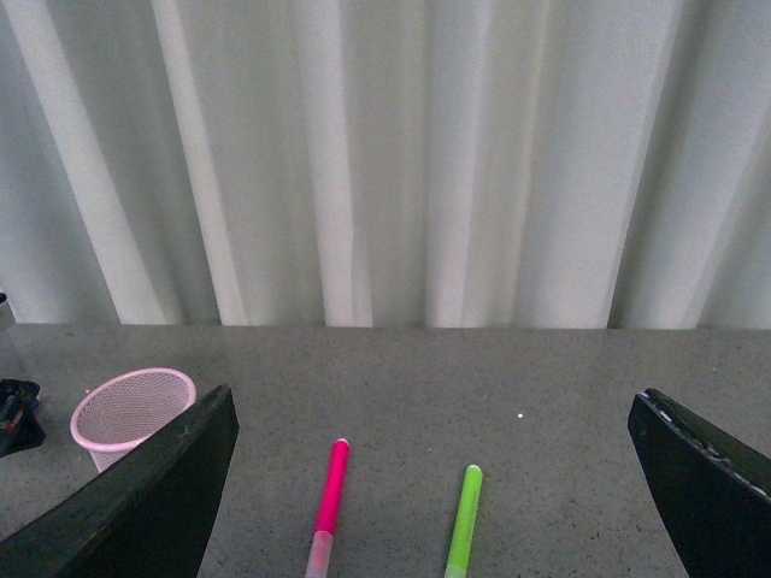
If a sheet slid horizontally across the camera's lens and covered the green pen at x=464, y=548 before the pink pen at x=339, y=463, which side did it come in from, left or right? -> right
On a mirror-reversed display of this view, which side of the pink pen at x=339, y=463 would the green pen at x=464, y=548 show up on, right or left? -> left
